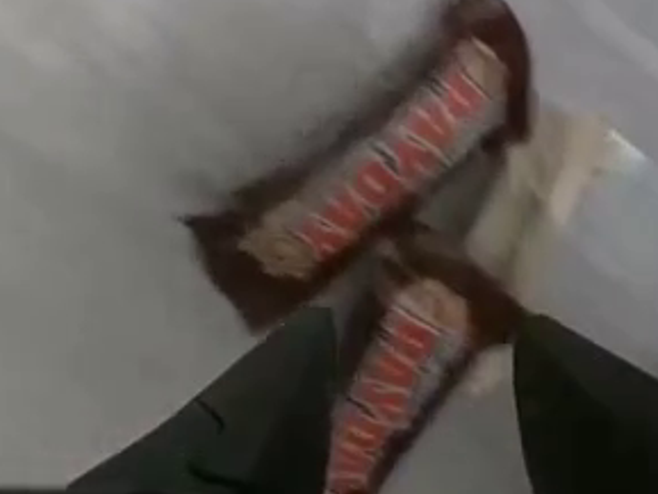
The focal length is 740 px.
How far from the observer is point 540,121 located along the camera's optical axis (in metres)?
0.186

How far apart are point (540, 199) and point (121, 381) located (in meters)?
0.124

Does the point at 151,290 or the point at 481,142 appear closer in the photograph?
the point at 481,142

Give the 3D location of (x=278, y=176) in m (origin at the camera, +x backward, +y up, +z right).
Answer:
(-0.194, 0.019, -0.013)

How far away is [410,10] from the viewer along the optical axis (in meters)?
0.183

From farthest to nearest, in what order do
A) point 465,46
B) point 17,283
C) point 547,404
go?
point 17,283, point 465,46, point 547,404

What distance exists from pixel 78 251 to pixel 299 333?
4.78 inches

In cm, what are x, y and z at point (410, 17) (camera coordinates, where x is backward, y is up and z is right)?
(-18.4, 5.8, 2.1)

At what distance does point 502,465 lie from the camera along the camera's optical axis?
223 millimetres

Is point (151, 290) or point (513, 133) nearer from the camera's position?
point (513, 133)

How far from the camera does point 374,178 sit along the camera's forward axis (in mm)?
175

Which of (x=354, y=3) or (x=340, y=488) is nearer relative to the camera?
(x=354, y=3)

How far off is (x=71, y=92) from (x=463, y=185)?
0.329 feet

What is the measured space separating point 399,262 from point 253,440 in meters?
0.120

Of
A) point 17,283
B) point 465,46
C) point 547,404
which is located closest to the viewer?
point 547,404

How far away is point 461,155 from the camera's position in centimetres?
17.6

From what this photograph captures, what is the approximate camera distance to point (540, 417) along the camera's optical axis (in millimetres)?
94

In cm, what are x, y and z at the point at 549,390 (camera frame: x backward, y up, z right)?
(-9.0, -1.7, 2.7)

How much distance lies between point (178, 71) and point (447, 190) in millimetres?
73

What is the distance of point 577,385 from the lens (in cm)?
8.1

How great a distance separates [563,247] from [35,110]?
144 mm

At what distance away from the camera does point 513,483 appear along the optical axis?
22.5 centimetres

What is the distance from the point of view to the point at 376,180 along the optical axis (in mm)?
176
